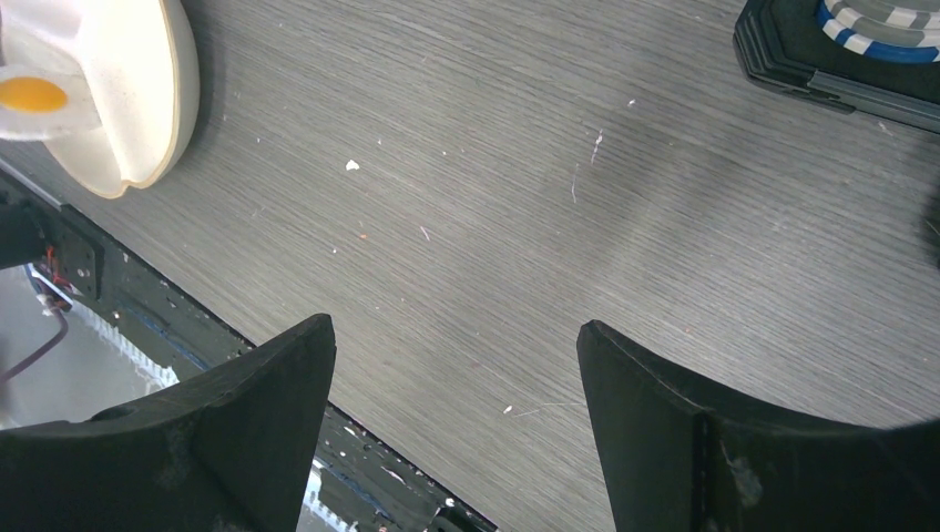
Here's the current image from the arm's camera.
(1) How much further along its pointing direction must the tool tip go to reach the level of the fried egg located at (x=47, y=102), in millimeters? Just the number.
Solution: 242
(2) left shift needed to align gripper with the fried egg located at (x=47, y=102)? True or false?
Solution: true
